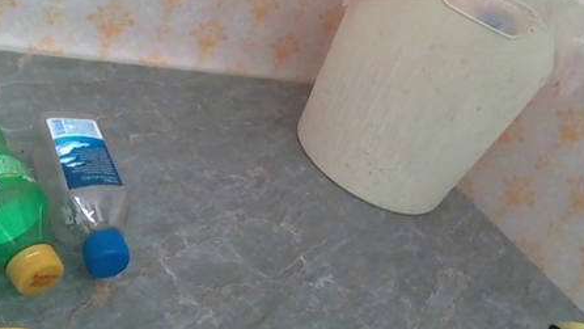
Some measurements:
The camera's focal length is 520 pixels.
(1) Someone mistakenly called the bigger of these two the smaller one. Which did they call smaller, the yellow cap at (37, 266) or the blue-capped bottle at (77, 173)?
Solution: the blue-capped bottle
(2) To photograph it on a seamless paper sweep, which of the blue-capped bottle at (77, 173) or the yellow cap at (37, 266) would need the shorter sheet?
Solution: the yellow cap
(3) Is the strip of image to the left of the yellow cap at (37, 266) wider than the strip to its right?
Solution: no
